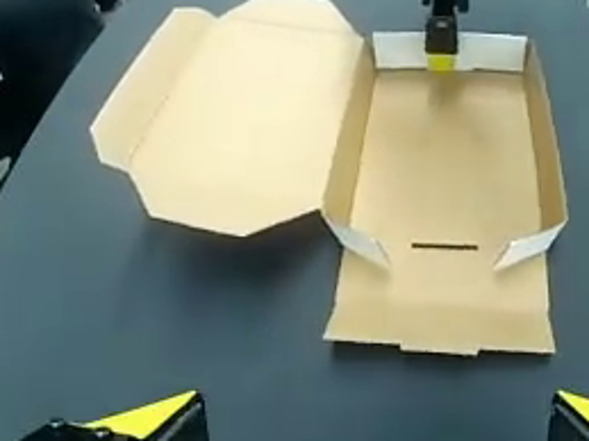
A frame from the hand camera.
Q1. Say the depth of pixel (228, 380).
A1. 30.8 centimetres.

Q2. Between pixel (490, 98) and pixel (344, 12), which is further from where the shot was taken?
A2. Pixel (344, 12).

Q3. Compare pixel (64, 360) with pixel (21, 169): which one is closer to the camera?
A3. Pixel (64, 360).

